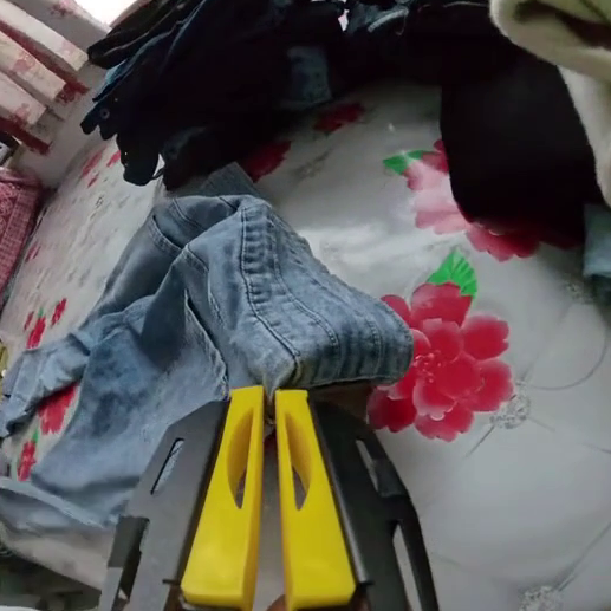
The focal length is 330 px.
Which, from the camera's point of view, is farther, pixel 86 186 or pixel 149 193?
pixel 86 186

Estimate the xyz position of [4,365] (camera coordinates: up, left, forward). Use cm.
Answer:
(-14.0, 107.0, 86.8)

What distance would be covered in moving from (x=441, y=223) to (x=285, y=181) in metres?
0.251

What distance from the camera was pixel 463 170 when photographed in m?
0.330

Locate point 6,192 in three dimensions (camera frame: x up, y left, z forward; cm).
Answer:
(84.9, 173.4, 150.6)

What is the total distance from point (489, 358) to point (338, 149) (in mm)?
366

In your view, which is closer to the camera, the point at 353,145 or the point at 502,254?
the point at 502,254

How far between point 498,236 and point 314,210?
0.222 meters

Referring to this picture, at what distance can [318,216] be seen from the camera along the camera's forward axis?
1.404 feet

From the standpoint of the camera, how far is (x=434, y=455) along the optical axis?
0.235 m

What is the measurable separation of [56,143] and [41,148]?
0.295 ft

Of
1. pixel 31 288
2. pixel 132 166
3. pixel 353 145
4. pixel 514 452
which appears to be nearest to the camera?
pixel 514 452

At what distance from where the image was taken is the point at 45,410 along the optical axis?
56.0 centimetres

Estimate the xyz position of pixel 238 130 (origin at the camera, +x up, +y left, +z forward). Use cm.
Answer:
(31.1, 10.4, 55.3)

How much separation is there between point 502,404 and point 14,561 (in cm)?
132.4

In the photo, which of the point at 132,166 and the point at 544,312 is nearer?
the point at 544,312

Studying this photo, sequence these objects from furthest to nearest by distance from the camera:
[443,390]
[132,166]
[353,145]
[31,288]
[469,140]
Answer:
1. [31,288]
2. [132,166]
3. [353,145]
4. [469,140]
5. [443,390]

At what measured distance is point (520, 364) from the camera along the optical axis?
0.795ft

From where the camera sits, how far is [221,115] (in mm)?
514

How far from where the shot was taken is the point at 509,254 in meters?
0.293

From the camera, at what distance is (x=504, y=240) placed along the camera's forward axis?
303 millimetres

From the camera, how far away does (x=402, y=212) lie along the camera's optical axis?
0.373 metres

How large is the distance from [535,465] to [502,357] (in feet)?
0.290
